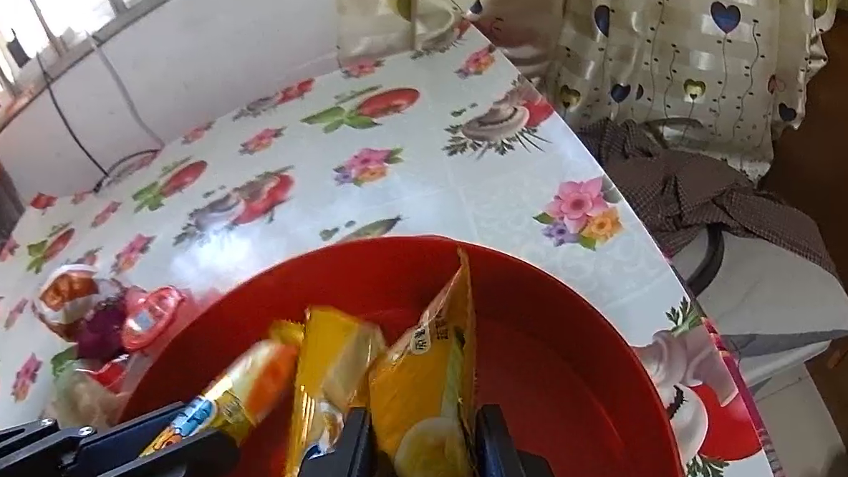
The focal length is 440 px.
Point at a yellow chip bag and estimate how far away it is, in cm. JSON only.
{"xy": [424, 378], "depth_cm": 10.3}
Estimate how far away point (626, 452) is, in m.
0.131
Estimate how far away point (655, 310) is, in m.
0.167
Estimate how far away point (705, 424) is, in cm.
13.4
